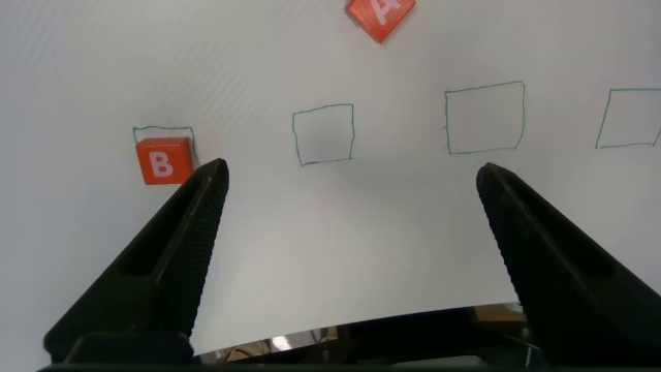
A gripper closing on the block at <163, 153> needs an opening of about 33 millimeters.
